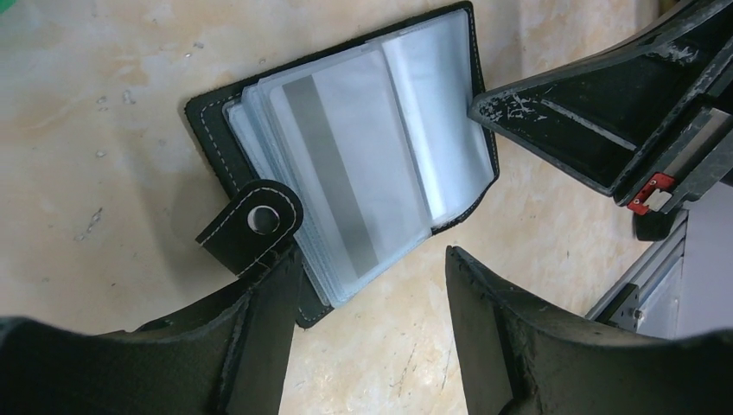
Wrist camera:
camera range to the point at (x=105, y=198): 0.114 meters
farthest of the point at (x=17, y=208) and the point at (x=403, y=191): the point at (x=403, y=191)
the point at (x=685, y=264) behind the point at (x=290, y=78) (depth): 0.450 meters
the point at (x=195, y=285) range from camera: 0.135 meters
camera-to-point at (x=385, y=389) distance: 0.206 meters
